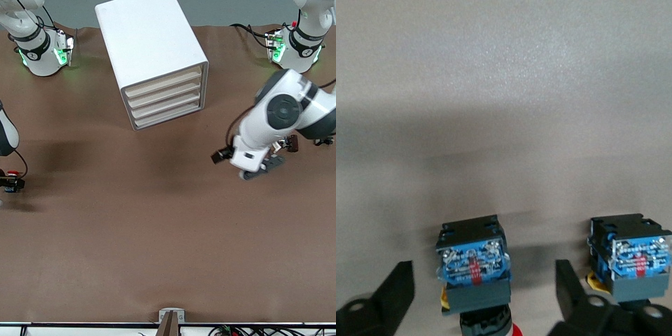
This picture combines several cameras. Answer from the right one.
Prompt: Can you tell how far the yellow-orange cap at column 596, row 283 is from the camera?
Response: The camera is 6.0 inches from the yellow-orange cap at column 596, row 283.

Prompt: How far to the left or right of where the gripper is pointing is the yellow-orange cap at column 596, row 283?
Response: Maybe 2.5 inches right.

